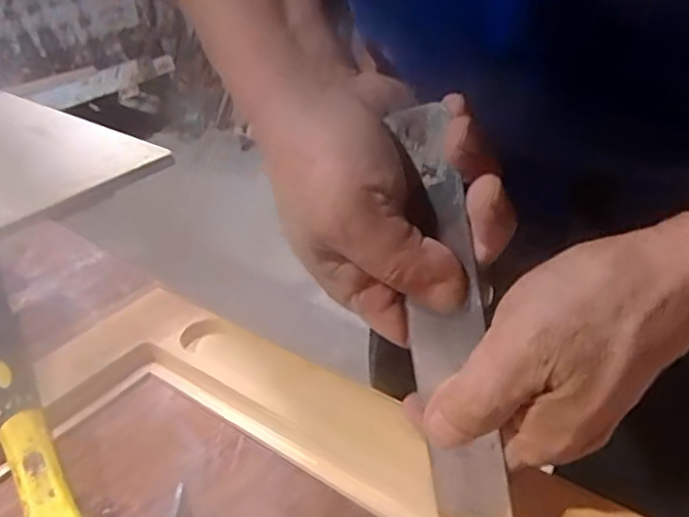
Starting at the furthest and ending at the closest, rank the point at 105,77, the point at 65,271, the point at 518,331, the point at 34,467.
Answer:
1. the point at 105,77
2. the point at 65,271
3. the point at 34,467
4. the point at 518,331

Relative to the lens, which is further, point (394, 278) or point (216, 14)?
point (216, 14)

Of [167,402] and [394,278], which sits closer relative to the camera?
[394,278]

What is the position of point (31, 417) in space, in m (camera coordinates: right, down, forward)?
(-0.179, 0.091, 0.345)

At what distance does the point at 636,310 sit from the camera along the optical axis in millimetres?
233

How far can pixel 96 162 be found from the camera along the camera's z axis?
88.0cm

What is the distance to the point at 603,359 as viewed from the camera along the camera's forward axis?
0.758ft

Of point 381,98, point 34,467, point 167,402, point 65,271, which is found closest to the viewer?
point 381,98

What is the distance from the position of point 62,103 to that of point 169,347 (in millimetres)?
2323

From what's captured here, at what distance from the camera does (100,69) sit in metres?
2.599

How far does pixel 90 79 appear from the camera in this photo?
251.7cm

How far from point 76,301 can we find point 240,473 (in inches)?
9.43

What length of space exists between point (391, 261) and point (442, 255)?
0.022 m

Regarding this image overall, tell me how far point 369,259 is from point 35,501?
0.691 ft

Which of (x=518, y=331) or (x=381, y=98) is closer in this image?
(x=518, y=331)

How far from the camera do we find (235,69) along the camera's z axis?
280 mm

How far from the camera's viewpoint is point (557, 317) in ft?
0.769

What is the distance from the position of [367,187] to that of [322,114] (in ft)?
0.122

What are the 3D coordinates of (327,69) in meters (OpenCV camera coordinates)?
(-0.008, -0.083, 0.282)

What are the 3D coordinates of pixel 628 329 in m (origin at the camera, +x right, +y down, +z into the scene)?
(0.100, 0.025, 0.232)

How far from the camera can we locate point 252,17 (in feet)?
0.943

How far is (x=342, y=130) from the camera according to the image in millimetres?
247

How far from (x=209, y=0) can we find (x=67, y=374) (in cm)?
24.5
